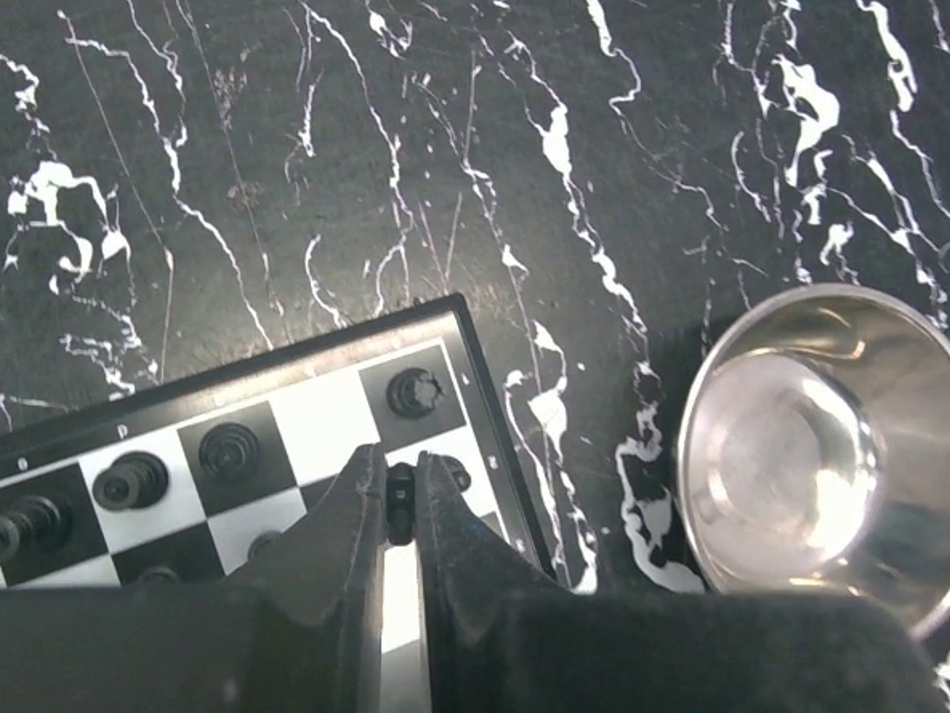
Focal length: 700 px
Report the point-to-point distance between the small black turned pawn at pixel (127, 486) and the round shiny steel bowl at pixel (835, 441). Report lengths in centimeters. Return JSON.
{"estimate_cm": 28.5}
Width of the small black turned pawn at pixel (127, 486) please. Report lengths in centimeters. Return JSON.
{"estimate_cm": 2.2}
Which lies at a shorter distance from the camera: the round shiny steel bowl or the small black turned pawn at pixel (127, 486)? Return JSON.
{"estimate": "small black turned pawn"}
